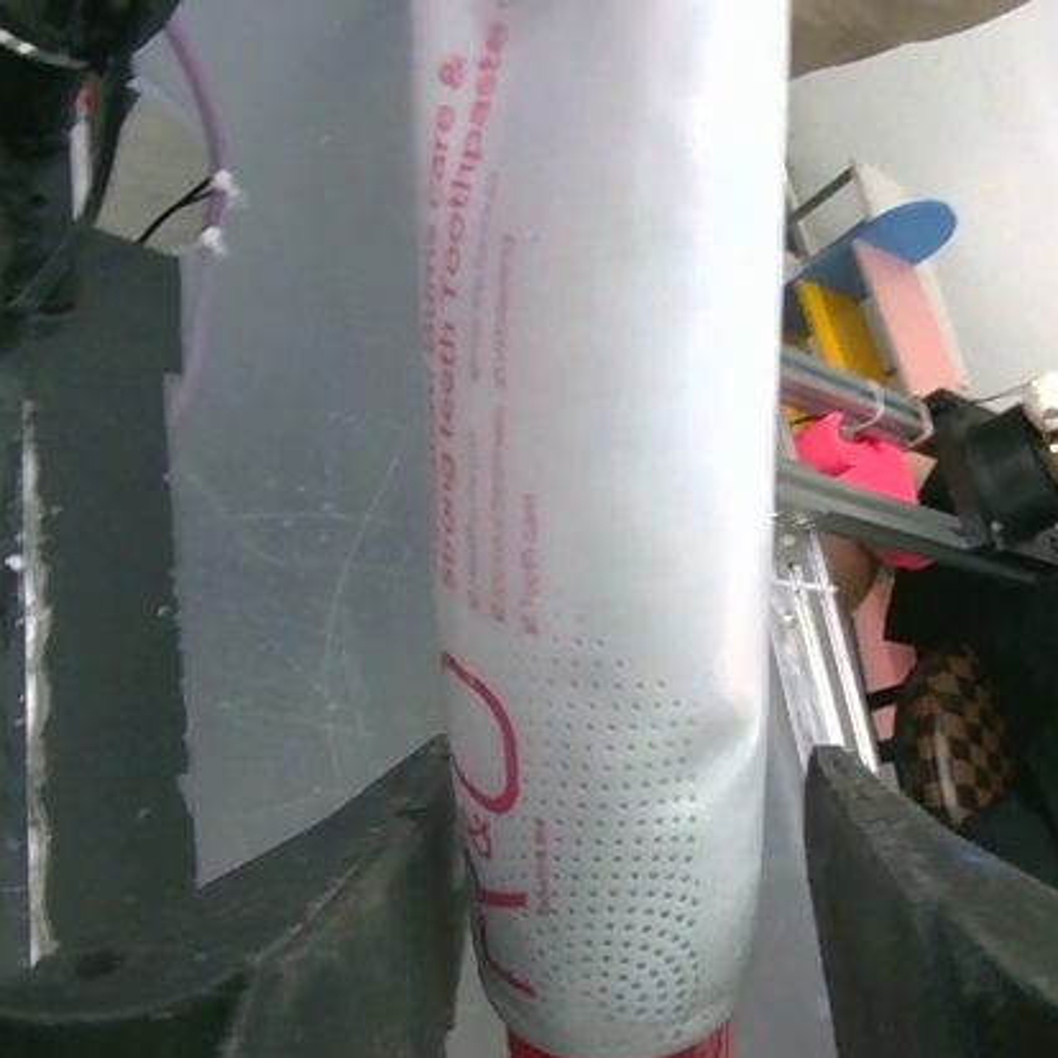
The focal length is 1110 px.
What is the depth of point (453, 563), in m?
0.10
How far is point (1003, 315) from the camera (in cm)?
228.1
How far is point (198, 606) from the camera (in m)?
0.45
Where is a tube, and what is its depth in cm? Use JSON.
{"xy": [601, 108], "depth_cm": 8.6}
